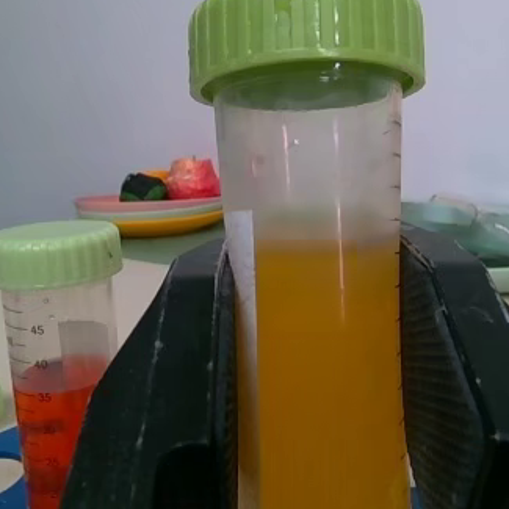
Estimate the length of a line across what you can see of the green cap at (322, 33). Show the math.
Physical size ≈ 3.0 cm
Edges: (189, 40), (421, 29)
Size in the image = √((421 − 189)² + (40 − 29)²) = 232 px
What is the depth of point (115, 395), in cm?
6.3
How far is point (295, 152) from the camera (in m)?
0.076
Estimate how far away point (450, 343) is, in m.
0.066
